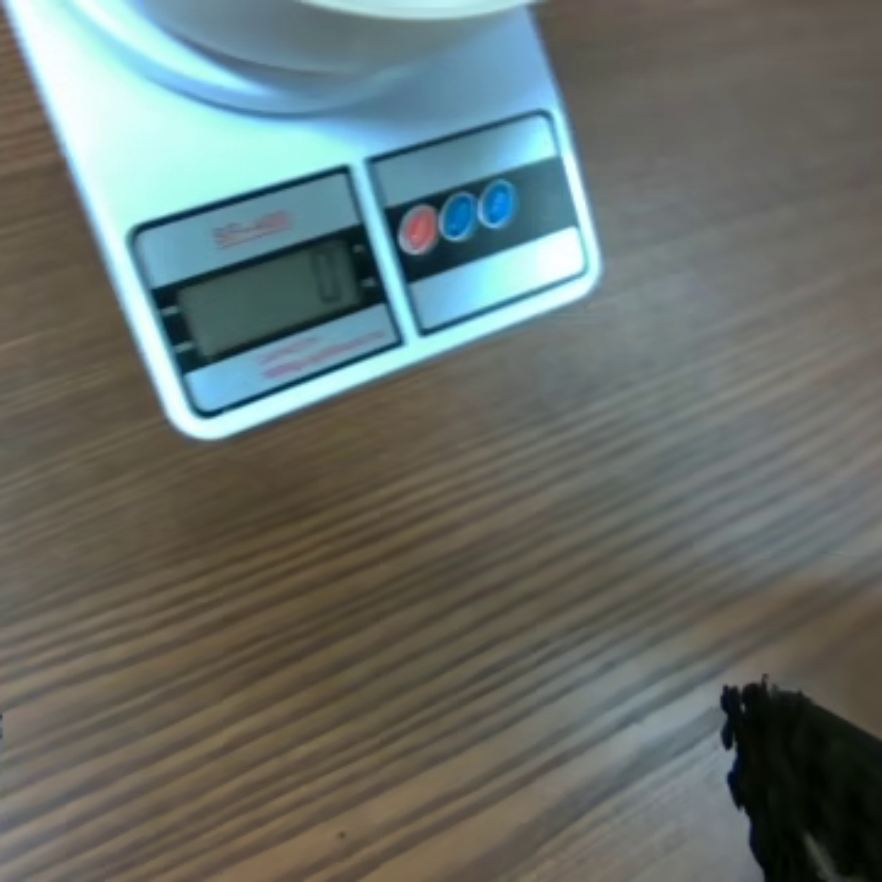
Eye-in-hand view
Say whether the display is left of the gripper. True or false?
True.

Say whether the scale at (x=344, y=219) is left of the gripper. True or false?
True.

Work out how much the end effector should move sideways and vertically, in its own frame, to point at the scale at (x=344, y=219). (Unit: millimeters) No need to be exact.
10 mm left, then 29 mm up.

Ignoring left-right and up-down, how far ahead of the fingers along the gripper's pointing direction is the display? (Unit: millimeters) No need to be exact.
Approx. 155 mm.

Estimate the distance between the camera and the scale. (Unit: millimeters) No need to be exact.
Approximately 233 mm.

